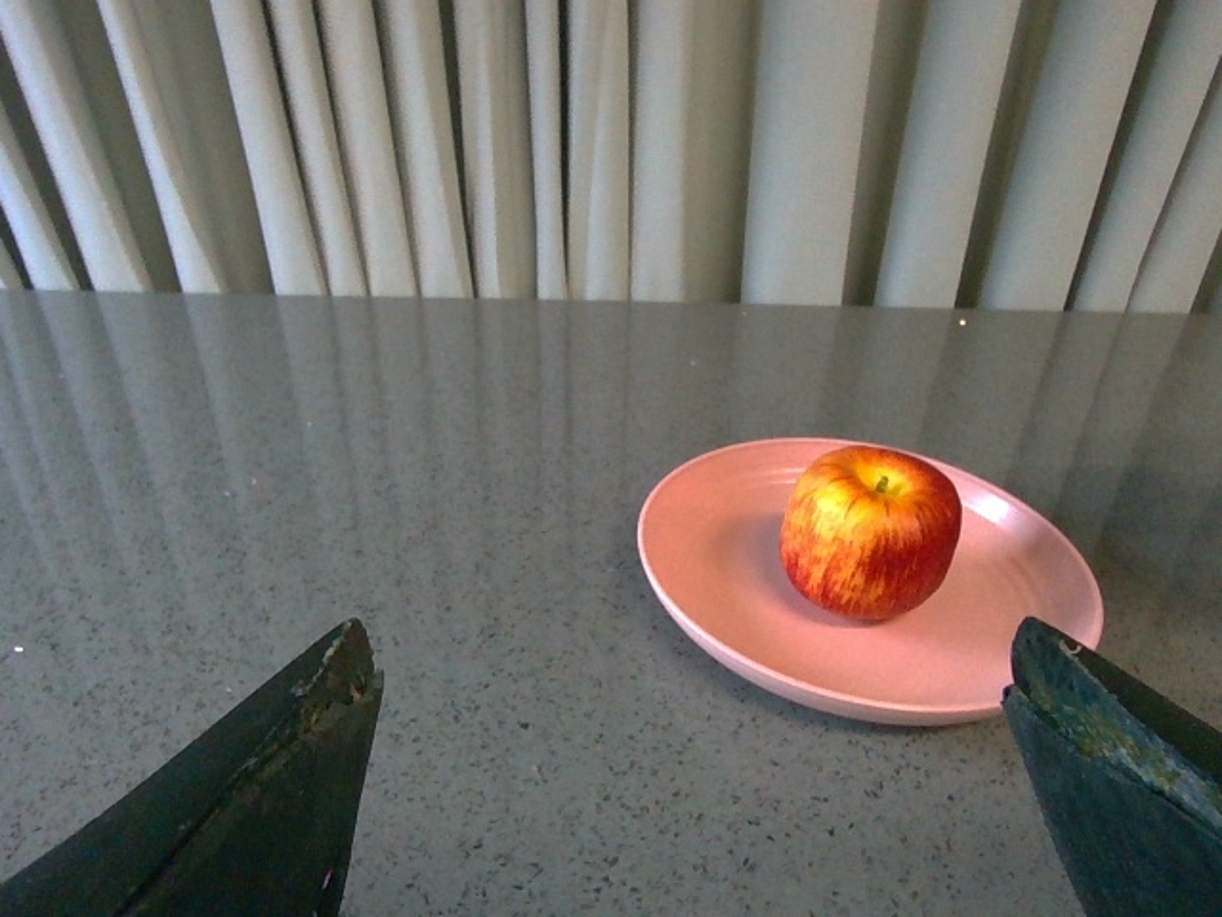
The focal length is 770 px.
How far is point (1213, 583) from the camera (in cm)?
36.3
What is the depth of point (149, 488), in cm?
42.3
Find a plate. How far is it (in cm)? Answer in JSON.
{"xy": [726, 612], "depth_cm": 33.1}
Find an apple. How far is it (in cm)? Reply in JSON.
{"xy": [873, 530], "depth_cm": 29.1}
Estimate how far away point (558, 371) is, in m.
0.582
